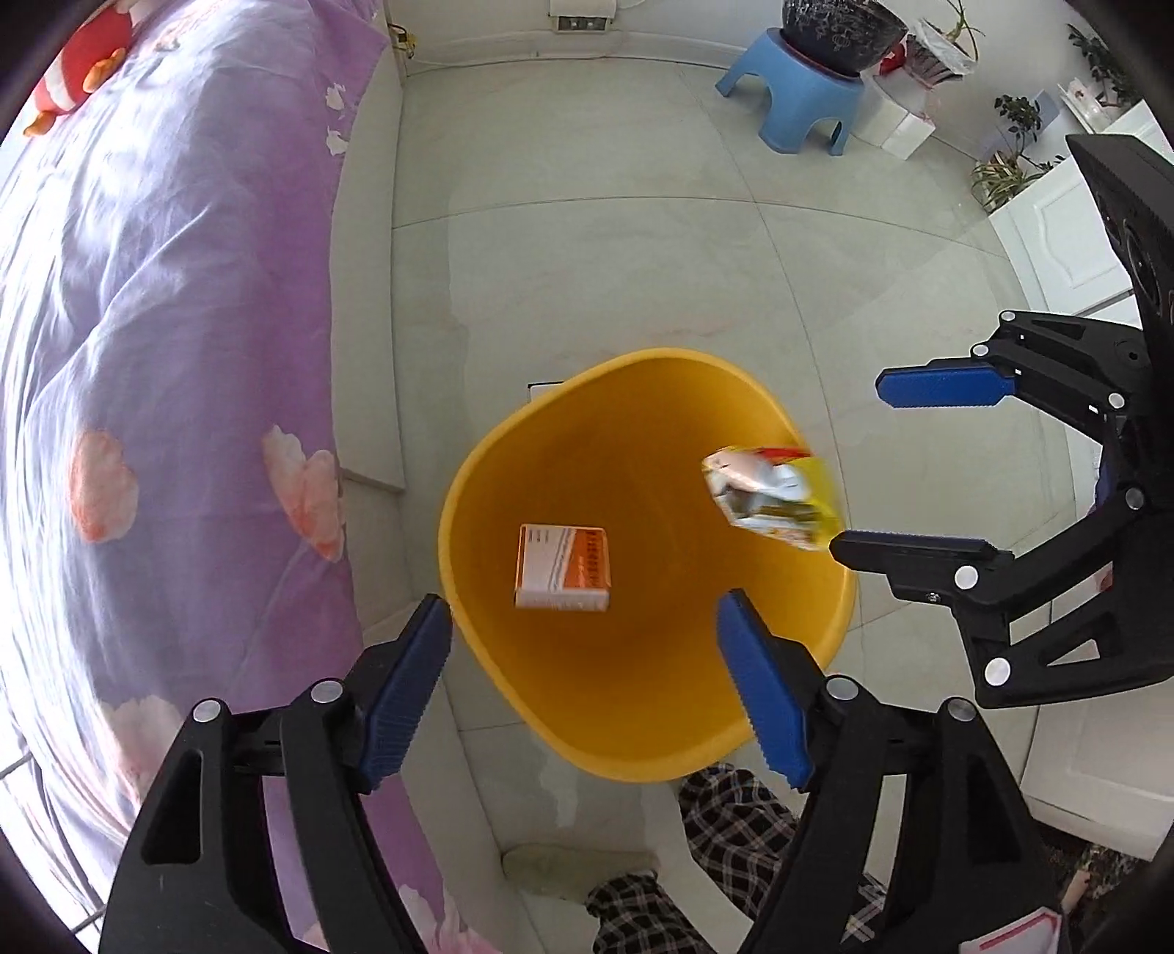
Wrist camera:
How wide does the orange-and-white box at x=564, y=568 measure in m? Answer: 0.049
